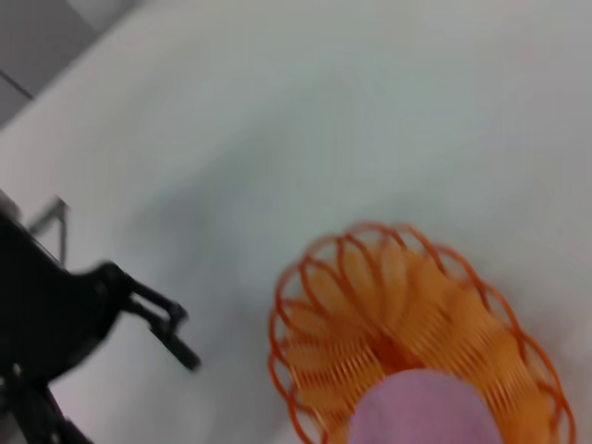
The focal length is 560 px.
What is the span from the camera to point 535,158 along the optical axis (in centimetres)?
35.4

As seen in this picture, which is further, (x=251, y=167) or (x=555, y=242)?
(x=251, y=167)

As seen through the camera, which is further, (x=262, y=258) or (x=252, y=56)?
(x=252, y=56)

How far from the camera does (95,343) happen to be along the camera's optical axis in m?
0.285

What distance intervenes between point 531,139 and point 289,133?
7.35 inches

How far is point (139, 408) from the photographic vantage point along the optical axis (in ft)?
1.301

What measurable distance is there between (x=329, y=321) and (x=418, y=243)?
2.94 inches

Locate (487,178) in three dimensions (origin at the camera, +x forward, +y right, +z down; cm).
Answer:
(36.1, 11.9, -2.9)

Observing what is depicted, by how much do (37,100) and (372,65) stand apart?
1.430 feet

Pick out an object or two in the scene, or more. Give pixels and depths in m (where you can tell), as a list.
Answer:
- peach (421,407)
- basket (416,334): 0.324 m

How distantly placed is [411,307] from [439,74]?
0.188 m

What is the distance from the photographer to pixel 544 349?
299 mm

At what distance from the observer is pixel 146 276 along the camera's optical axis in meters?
0.455

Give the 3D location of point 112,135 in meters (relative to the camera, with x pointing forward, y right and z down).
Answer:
(0.572, -0.192, -0.089)

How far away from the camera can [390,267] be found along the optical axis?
0.334 m

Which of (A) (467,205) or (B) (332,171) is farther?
(B) (332,171)

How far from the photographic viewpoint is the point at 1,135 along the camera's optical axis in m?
0.675

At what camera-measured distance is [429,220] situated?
365mm
